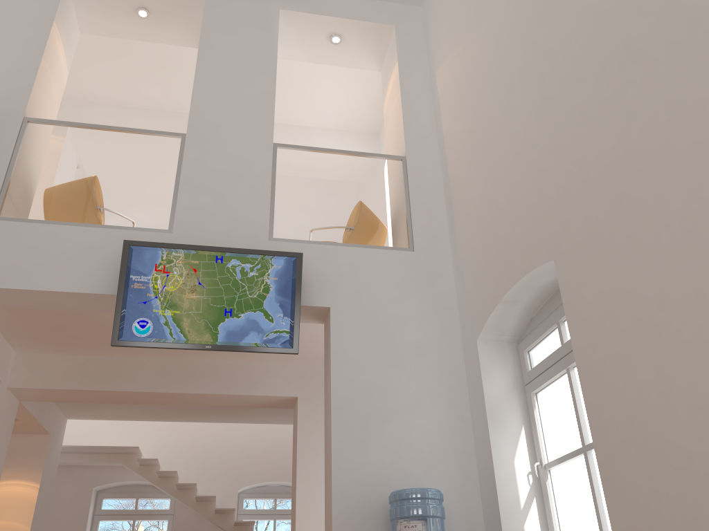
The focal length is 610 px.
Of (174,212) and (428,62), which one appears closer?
(174,212)

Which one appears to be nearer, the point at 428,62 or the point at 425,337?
the point at 425,337

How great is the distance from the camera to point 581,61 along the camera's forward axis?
11.7ft

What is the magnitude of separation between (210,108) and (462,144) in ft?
7.90

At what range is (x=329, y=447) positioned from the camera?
4.64m

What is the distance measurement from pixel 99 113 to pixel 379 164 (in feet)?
15.0

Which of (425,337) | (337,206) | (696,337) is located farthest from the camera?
(337,206)

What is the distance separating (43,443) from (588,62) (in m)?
8.15

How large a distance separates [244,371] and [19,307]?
9.26 feet

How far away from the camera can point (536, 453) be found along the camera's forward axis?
14.6 feet

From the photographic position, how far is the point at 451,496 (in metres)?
4.52

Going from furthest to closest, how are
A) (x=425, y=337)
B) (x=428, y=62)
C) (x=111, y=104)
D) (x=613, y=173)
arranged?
(x=111, y=104), (x=428, y=62), (x=425, y=337), (x=613, y=173)

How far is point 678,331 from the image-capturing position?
2628mm

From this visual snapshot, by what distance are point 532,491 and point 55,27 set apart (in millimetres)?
6073

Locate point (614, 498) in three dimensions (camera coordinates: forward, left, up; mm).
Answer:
(2986, -1264, -1136)

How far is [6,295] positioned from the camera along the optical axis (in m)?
4.76

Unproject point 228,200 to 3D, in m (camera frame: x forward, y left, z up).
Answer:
(5.42, 1.11, 0.58)

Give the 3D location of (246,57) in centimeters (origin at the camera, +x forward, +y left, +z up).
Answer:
(631, 111, 215)

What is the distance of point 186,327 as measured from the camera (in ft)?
15.3

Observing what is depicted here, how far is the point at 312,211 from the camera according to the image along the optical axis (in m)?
5.56

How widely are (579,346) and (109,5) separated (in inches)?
239

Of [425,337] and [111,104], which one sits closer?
[425,337]

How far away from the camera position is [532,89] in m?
4.18
